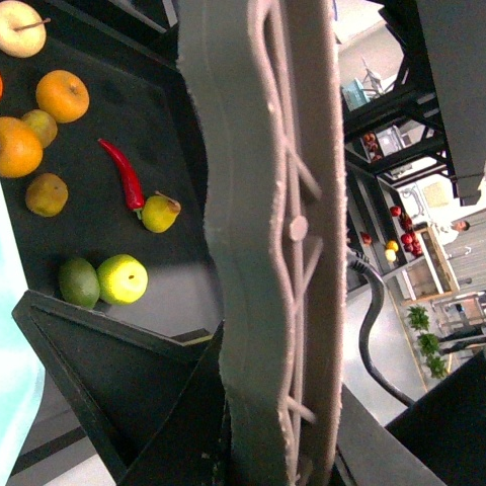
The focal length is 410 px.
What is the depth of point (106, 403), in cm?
11.5
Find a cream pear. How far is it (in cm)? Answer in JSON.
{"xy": [16, 26], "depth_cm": 59.1}
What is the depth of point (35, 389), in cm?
22.5
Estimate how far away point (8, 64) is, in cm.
60.0
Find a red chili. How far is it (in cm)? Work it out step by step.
Location: (125, 175)
Endpoints: (111, 144), (140, 210)
Size in the image = sqrt((140 - 111)^2 + (210 - 144)^2) = 72 px
Physical size: about 13.0 cm
Distance = focal length * physical size / size in the image = 410 * 13.0 / 72 = 74.0 cm
